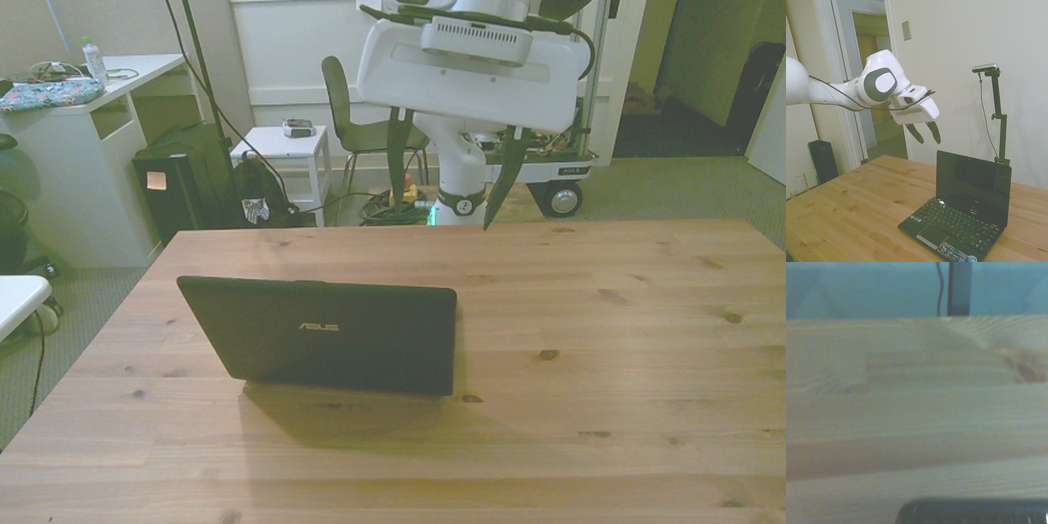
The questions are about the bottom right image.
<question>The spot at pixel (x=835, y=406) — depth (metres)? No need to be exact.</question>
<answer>I'd say 0.44 metres.</answer>
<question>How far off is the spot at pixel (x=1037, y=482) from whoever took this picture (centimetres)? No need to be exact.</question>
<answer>The spot at pixel (x=1037, y=482) sits about 45 centimetres away.</answer>
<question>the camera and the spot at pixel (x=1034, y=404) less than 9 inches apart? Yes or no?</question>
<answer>no</answer>
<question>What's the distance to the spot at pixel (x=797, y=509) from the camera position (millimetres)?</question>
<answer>Estimated at 394 millimetres.</answer>
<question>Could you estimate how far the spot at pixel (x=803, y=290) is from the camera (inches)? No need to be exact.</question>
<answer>Close to 36 inches.</answer>
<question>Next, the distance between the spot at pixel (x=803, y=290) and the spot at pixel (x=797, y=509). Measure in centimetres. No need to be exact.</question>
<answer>Estimated: 61 centimetres.</answer>
